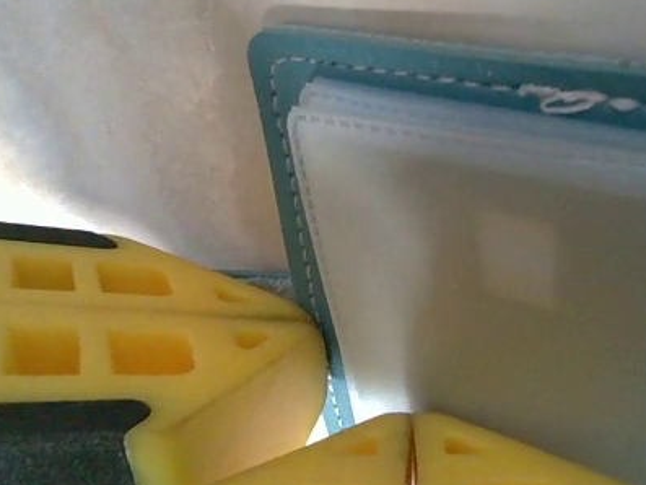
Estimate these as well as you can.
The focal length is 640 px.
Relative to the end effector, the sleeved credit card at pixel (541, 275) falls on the right.
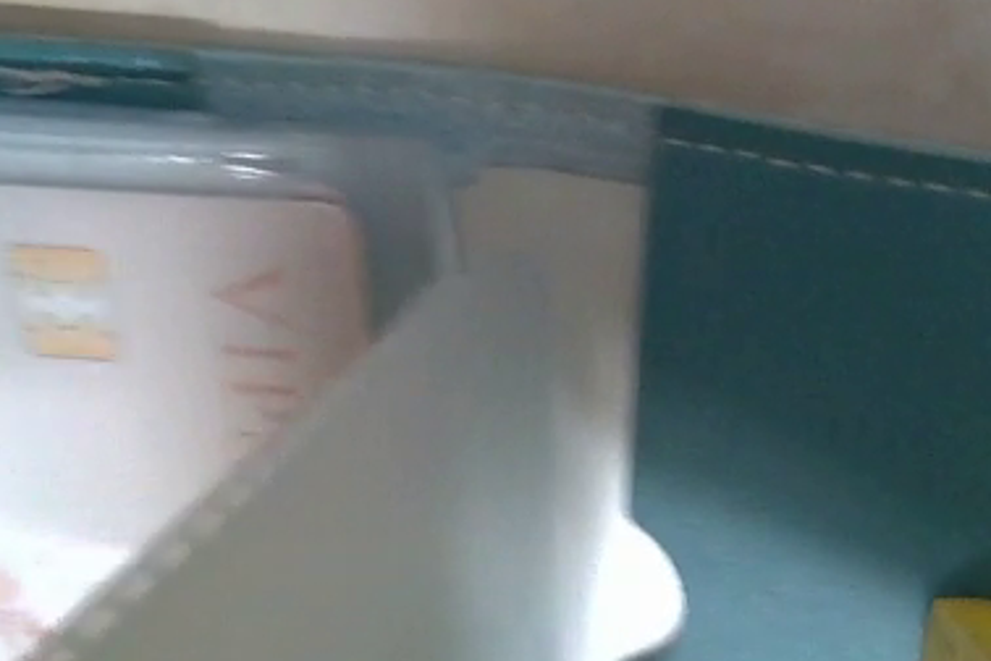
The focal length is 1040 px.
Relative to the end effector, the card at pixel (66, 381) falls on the left.
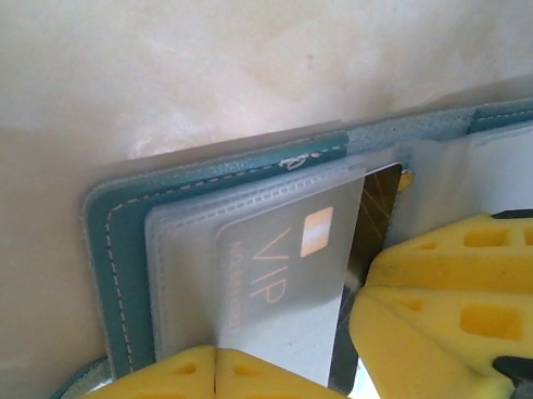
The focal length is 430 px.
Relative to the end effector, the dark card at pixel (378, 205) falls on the right.
